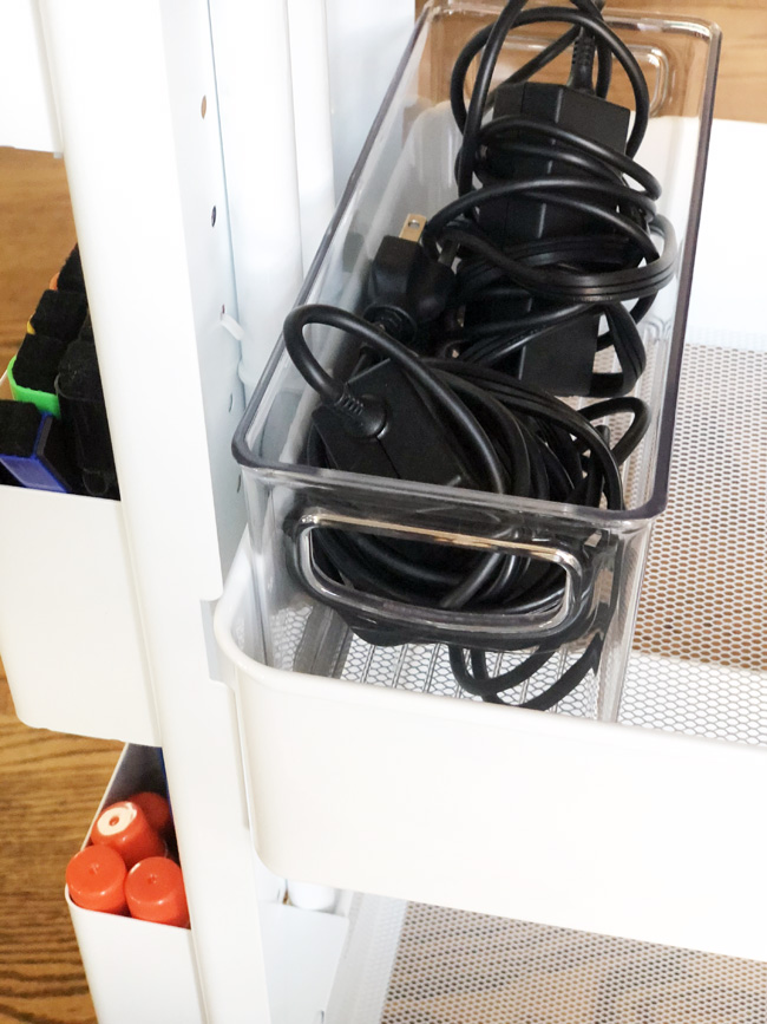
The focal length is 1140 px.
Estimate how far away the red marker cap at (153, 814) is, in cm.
71.9
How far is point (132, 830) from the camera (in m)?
0.69
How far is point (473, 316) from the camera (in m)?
0.45
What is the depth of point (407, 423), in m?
0.40
